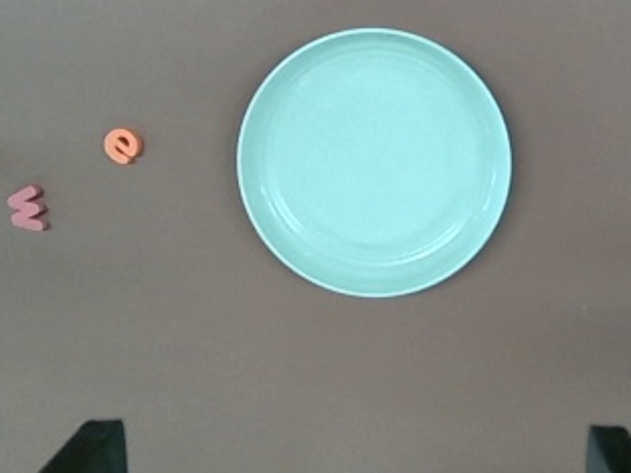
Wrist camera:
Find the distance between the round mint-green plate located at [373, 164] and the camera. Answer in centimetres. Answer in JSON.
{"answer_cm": 58.8}

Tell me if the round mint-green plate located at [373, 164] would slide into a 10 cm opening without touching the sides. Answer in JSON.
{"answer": false}

